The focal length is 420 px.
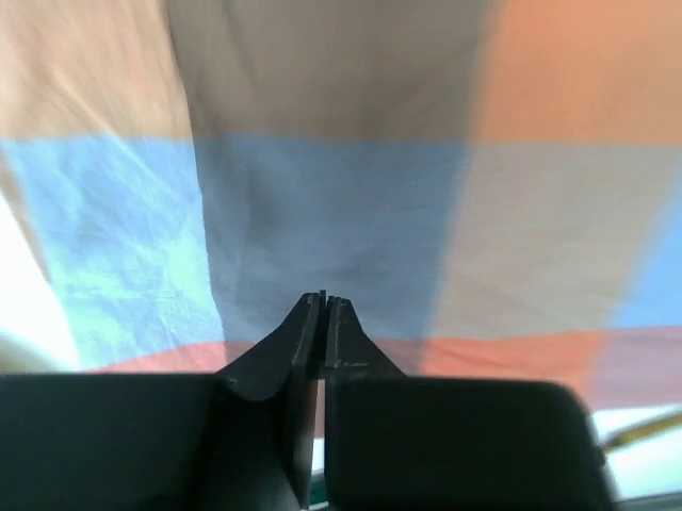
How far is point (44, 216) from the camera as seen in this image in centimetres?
13.9

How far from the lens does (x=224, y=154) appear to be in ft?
0.47

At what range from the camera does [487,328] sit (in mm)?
213

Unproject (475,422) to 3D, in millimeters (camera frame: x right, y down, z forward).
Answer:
(10, 12, 32)

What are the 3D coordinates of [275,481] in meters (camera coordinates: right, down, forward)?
(-0.010, 0.035, 0.065)

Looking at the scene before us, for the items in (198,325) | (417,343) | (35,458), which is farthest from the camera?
(417,343)

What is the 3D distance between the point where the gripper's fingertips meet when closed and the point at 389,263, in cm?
4.5

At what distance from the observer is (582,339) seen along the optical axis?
22.8cm

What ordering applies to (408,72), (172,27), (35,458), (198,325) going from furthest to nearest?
(198,325) → (408,72) → (172,27) → (35,458)

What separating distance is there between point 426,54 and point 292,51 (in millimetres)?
43

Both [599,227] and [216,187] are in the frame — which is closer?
[216,187]

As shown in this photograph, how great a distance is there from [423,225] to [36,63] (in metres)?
0.14

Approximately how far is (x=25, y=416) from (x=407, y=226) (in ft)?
0.50

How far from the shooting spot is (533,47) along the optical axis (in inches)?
5.44

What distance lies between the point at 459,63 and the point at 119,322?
0.17 m

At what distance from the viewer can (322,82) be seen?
0.14m

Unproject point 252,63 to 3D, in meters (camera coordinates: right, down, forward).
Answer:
(-0.027, -0.061, 0.128)

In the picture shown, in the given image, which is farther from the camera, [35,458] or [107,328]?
[107,328]

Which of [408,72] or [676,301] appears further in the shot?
[676,301]

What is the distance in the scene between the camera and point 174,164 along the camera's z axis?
13.9cm

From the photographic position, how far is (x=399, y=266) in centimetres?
18.4

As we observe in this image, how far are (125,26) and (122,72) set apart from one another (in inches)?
0.49

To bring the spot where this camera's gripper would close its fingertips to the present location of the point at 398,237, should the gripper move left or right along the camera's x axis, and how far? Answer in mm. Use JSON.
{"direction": "right", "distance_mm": 30}

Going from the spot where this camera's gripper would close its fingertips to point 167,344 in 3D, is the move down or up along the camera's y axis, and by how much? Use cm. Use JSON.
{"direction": "down", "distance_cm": 2.2}

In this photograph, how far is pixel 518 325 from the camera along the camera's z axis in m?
0.21

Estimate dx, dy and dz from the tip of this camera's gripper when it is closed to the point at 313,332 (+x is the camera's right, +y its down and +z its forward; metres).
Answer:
(-0.001, 0.002, -0.043)

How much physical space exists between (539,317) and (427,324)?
0.195ft
